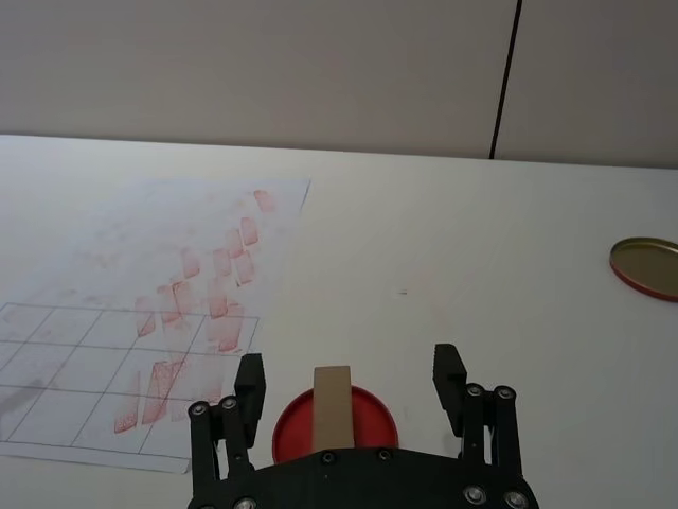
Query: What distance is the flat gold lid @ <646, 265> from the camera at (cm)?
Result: approx. 31.7 centimeters
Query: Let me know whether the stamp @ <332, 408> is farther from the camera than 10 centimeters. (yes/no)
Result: yes
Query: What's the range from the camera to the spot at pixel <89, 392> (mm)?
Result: approx. 257 millimeters
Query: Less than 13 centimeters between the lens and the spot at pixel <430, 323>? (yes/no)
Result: no
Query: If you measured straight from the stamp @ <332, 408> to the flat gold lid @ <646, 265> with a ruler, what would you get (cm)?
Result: approx. 27.6 centimeters
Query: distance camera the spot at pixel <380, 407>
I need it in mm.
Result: approx. 231 millimeters
